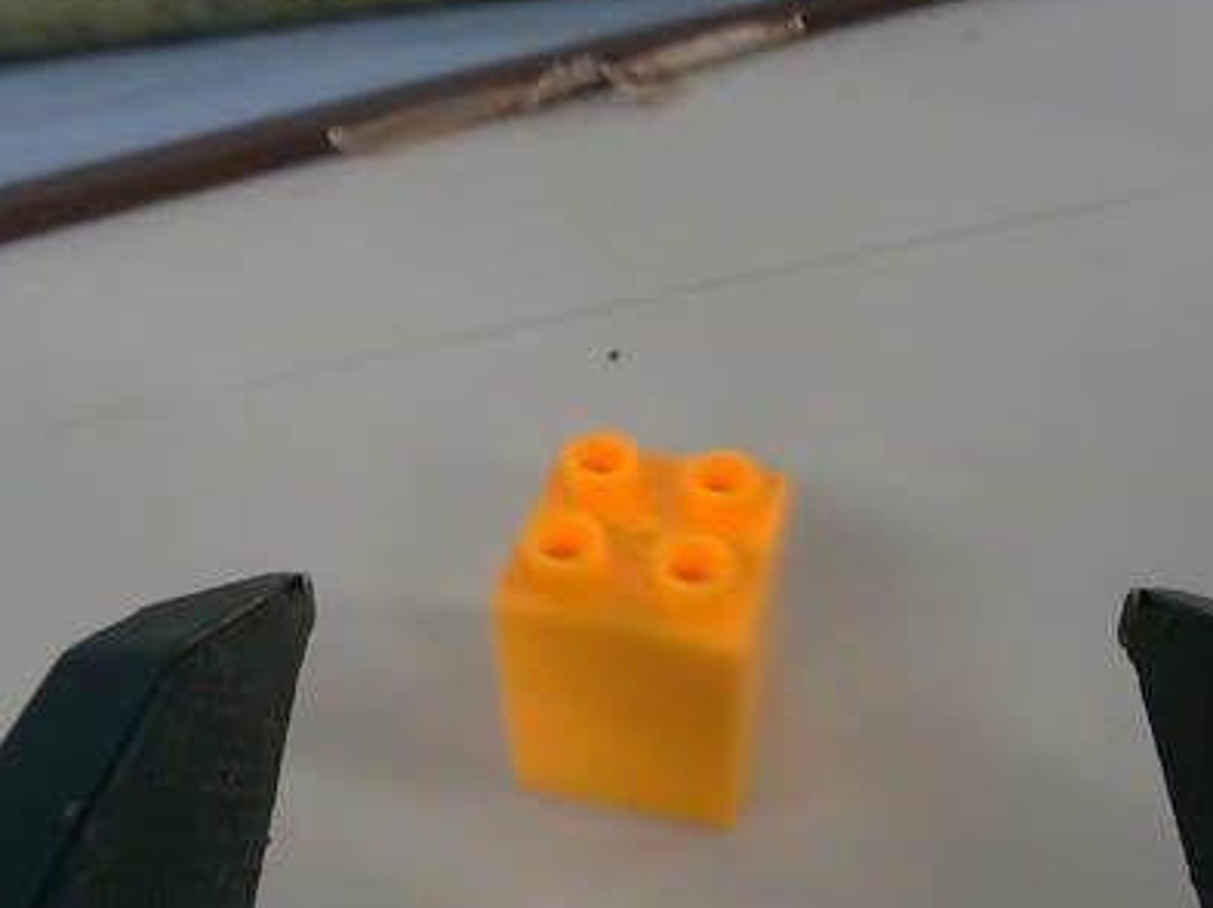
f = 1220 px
[INFO] longest side of the orange-yellow cube (centimetres): 4
[INFO] estimated width of the orange-yellow cube (centimetres): 3
